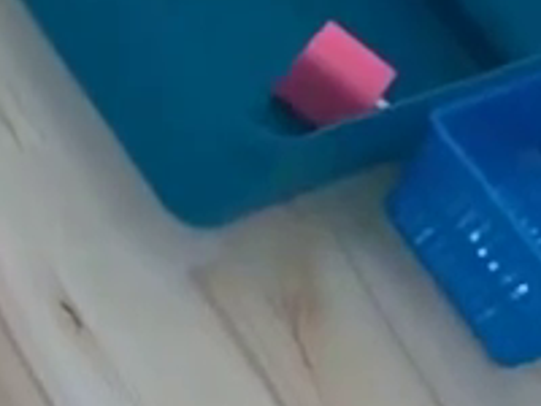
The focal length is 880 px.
Checking: how far is the surface at (393, 112) from the surface at (52, 296)? 5.6 inches.
Between the surface at (493, 104) and the surface at (242, 198), what's closest to the camera? The surface at (242, 198).
The surface at (250, 204) and the surface at (242, 198): distance? 0.3 inches.
Camera-to-surface at (539, 182) range? 18.8 inches.
Roughly how far is the surface at (307, 158) from the surface at (539, 182) in the actual scene? 7.6 inches.
Give the depth of the surface at (52, 296) relative to the camera. 11.8 inches.
